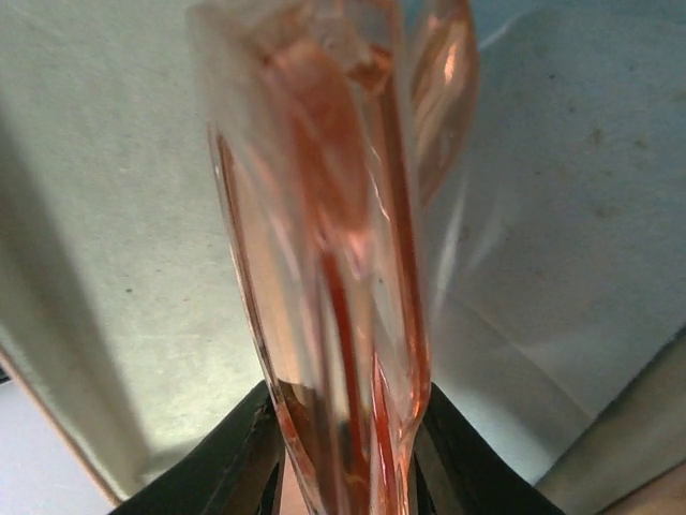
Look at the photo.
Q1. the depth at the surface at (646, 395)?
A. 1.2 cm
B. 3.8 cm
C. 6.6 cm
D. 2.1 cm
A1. C.

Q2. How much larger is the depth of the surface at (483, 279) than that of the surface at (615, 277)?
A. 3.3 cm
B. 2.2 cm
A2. B.

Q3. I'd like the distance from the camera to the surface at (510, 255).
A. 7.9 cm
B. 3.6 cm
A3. A.

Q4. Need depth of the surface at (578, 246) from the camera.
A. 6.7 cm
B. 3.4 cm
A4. A.

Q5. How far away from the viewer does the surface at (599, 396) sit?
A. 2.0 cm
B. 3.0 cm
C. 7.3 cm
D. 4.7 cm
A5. C.

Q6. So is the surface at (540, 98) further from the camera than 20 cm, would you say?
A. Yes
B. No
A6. B.

